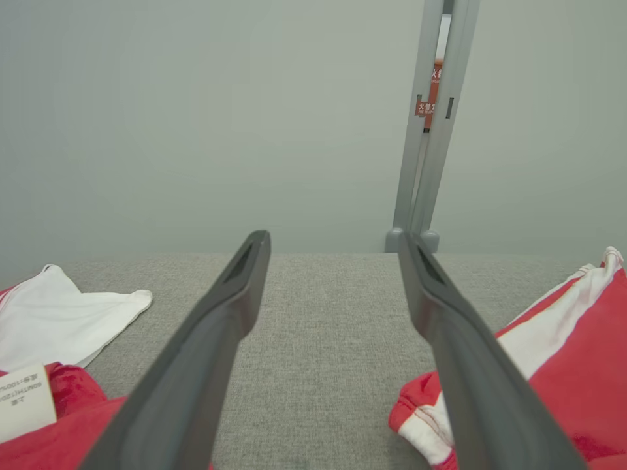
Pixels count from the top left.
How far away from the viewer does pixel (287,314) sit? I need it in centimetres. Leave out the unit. 26.2
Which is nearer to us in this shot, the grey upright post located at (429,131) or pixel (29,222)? grey upright post located at (429,131)
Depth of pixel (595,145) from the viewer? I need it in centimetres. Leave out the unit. 54.6
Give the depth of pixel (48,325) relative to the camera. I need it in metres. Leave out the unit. 0.231
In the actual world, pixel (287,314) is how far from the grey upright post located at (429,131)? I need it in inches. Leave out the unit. 17.4
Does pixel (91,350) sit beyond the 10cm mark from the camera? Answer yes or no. Yes
